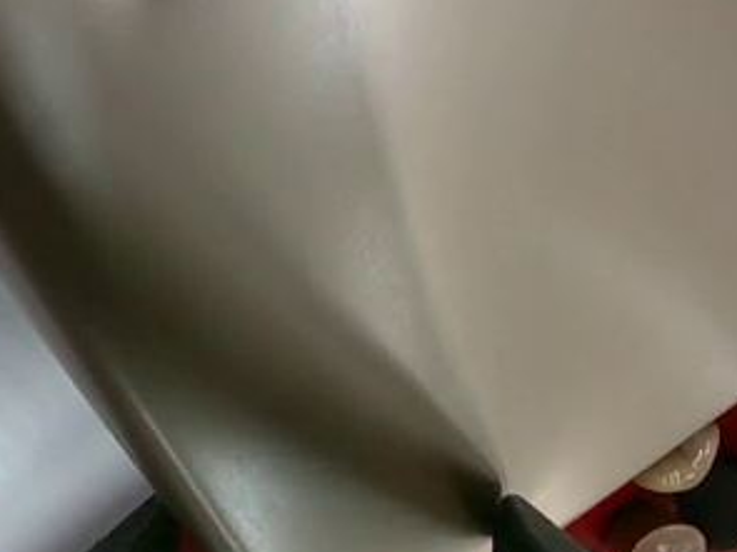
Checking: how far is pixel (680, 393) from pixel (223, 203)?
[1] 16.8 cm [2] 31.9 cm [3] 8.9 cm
[3]
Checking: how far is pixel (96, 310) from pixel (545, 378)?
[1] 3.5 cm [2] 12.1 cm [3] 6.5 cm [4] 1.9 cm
[3]
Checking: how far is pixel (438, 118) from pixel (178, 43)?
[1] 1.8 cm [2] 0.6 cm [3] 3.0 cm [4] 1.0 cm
[3]
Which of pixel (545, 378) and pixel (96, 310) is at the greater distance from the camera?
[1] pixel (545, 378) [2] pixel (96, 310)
[1]
